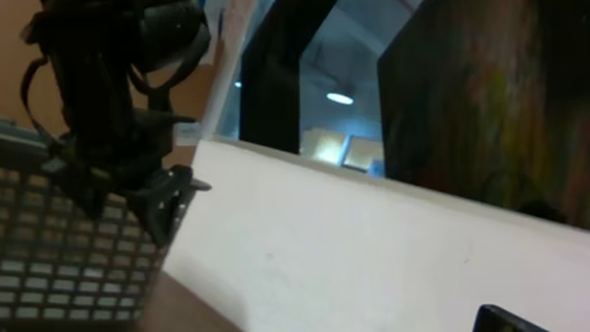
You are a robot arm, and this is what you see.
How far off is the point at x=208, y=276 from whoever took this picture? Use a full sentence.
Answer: The depth of the point at x=208, y=276 is 1.02 meters.
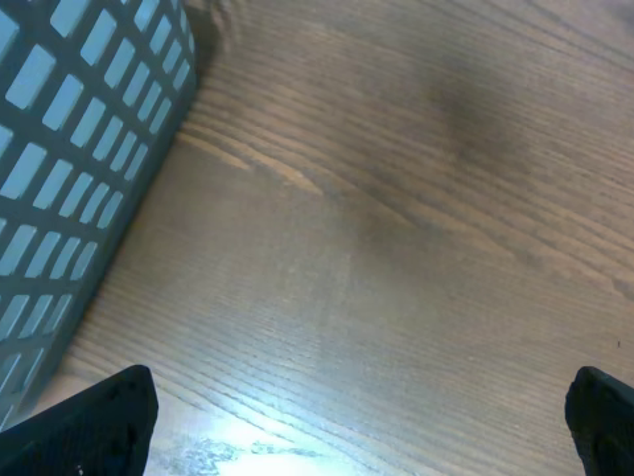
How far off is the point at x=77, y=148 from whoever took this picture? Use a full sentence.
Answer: The depth of the point at x=77, y=148 is 0.24 meters.
